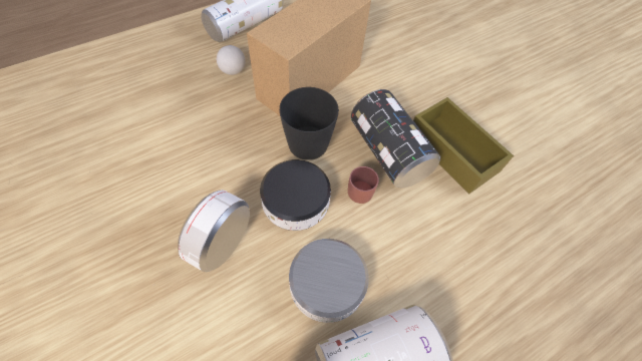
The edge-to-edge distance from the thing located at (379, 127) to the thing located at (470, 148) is 0.4in.
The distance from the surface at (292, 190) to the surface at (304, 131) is 2.8in.
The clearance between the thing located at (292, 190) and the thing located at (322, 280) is 1.1in.
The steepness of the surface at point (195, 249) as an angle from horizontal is 51°.
